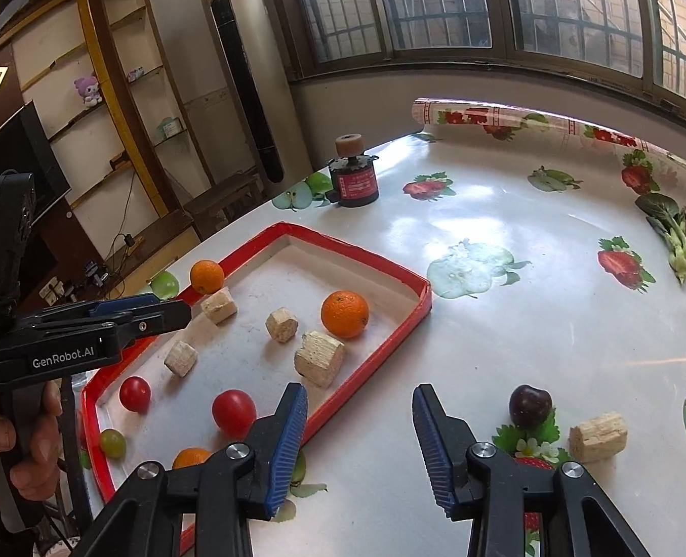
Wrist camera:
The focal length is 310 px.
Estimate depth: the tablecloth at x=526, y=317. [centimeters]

21.7

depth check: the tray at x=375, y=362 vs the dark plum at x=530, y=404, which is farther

tray

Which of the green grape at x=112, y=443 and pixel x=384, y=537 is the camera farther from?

green grape at x=112, y=443

